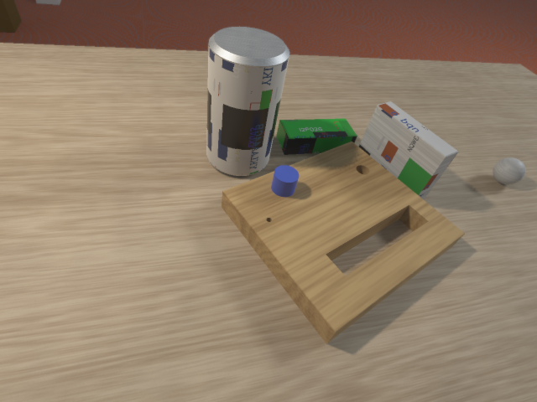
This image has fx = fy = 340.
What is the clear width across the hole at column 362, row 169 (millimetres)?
approx. 14 mm

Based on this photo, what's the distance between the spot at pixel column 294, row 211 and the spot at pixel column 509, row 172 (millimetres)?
approx. 267 mm

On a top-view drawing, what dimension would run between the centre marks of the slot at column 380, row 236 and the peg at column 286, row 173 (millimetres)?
approx. 95 mm

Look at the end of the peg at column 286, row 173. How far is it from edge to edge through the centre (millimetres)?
approx. 22 mm

